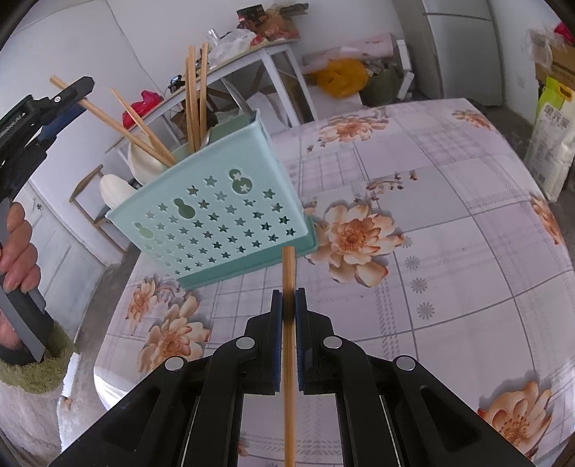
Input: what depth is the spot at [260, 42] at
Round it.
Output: The spot at [260, 42] sits about 75 cm away.
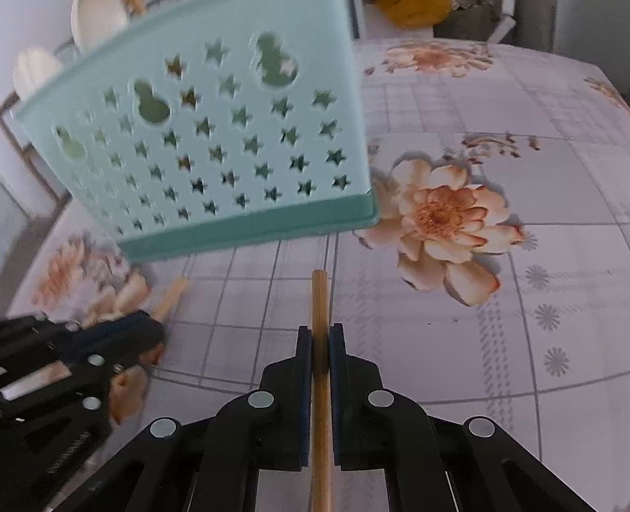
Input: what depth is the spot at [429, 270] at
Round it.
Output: The spot at [429, 270] sits about 16 cm away.
